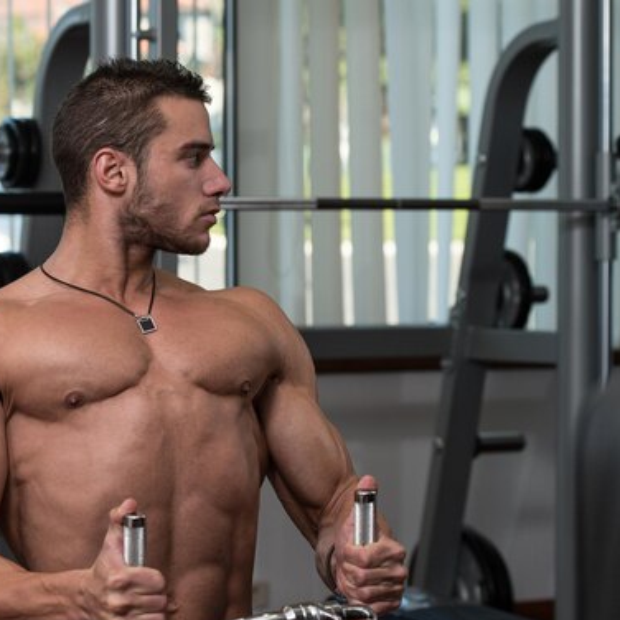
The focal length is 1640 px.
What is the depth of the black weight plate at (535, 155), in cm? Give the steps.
Edges: (537, 127), (528, 193)
Physical size ≈ 13.5 cm
Apparent size = sqrt((537 - 528)^2 + (193 - 127)^2) = 67 px
Distance = focal length * physical size / apparent size = 1640 * 13.5 / 67 = 330.4 cm
